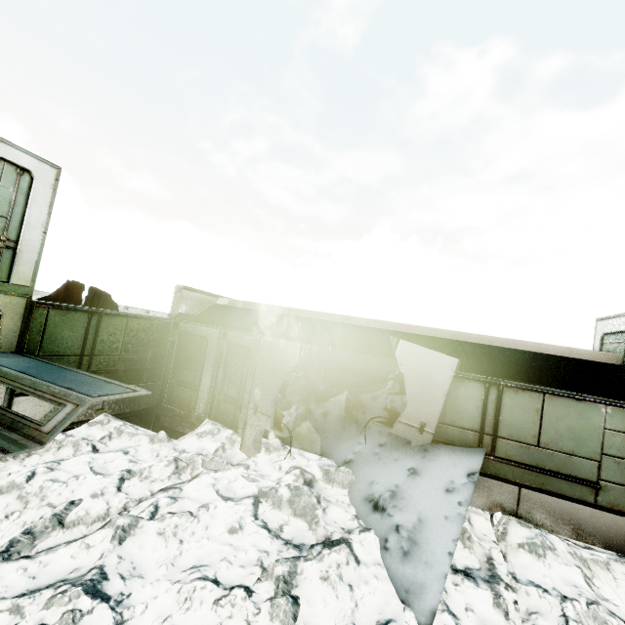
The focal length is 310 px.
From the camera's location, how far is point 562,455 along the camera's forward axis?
558cm

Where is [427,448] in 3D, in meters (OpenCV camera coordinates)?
(2.29, 2.72, 6.25)

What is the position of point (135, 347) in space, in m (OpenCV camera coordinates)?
(-4.66, 0.91, 8.21)

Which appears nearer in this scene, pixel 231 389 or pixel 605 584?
pixel 605 584

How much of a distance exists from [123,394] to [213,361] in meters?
4.14

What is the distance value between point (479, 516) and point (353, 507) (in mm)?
2279

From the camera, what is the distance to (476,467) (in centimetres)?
560

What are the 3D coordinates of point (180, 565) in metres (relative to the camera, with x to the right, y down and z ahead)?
(-1.71, 3.27, 4.03)

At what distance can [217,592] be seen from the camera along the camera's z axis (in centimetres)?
366

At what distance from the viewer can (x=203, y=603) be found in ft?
11.6

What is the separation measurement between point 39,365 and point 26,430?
6.54ft

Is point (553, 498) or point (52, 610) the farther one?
point (553, 498)

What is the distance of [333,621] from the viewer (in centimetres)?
357

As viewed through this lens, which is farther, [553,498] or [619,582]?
[553,498]

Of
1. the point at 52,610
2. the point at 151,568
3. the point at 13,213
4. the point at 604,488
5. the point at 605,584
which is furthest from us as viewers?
the point at 13,213

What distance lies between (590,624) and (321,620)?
3.34 meters

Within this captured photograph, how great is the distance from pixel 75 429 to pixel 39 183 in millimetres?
5201

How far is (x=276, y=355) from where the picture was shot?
6711 mm

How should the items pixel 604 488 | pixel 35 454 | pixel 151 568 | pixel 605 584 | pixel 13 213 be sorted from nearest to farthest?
1. pixel 151 568
2. pixel 605 584
3. pixel 604 488
4. pixel 13 213
5. pixel 35 454

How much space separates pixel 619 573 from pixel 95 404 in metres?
10.3

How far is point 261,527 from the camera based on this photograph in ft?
15.5

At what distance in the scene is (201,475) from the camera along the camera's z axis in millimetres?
5805

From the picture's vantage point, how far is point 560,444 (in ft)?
18.4
